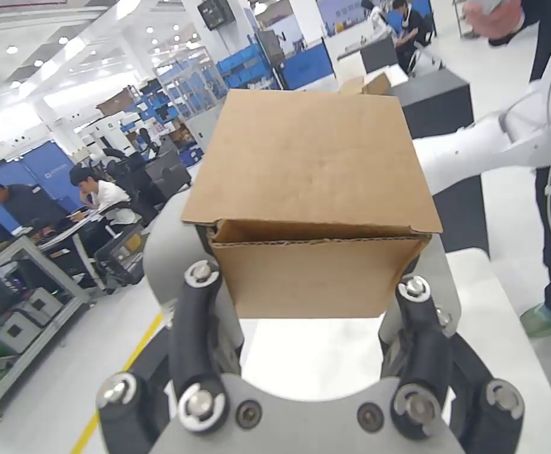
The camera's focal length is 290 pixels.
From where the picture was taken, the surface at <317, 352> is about 0.64m away.
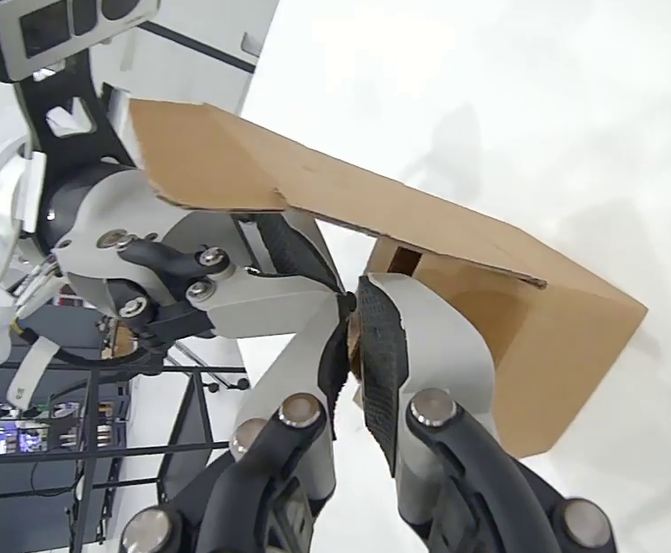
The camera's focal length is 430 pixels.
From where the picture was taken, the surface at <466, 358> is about 0.09m away.
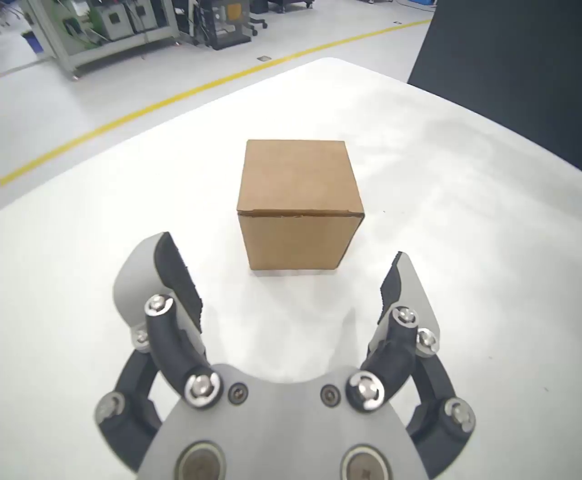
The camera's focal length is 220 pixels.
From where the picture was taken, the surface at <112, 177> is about 0.28m away.
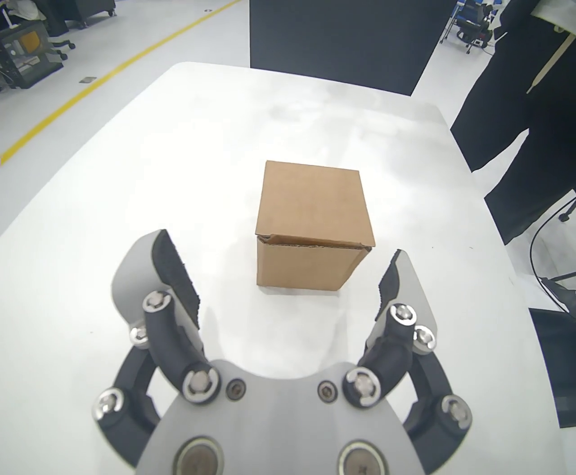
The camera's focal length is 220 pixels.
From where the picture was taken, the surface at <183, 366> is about 0.07m away.
